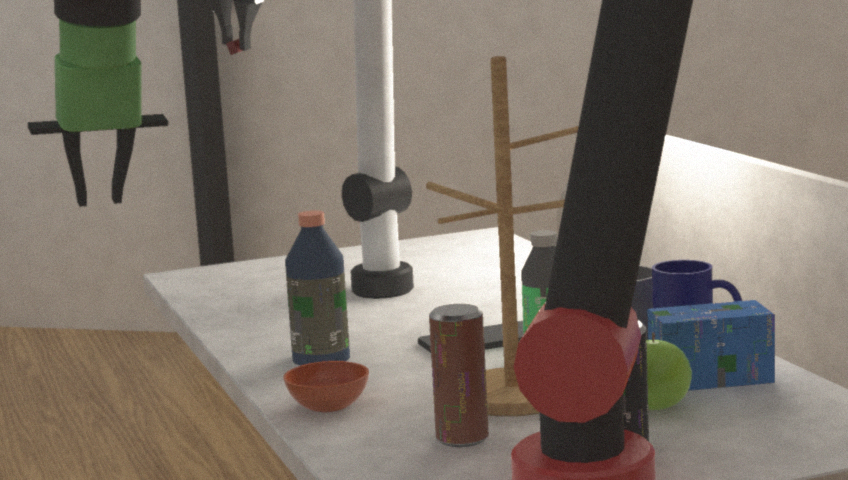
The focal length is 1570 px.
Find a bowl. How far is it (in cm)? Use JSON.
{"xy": [331, 376], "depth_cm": 171.8}
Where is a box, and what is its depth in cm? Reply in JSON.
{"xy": [720, 341], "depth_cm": 166.1}
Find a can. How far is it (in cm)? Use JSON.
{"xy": [459, 375], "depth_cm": 151.8}
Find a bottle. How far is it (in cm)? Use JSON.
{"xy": [316, 294], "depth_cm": 180.7}
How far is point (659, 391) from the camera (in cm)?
158.2
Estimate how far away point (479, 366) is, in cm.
152.6
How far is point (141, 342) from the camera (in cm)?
493.6
